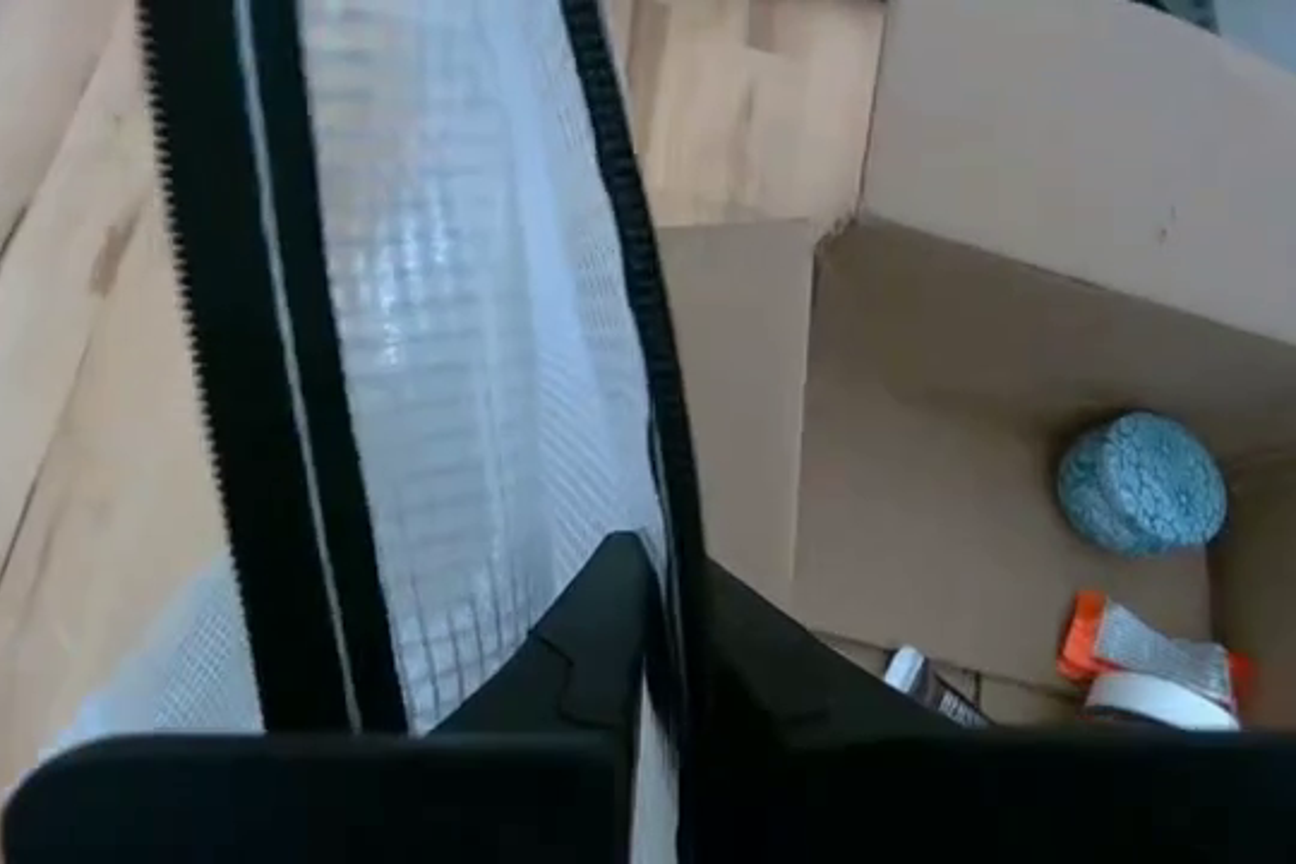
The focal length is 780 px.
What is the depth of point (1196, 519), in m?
0.338
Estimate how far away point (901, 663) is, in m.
0.330
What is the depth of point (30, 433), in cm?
30.7
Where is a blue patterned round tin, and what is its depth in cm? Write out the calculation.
Position in the image: (1138, 481)
Endpoints: (1127, 416), (1153, 553)
Size in pixels = sqrt((1153 - 1127)**2 + (553 - 416)**2) = 139 px
True size ~ 6.2 cm
Depth = focal length * true size / size in pixels = 780 * 6.2 / 139 = 34.8 cm
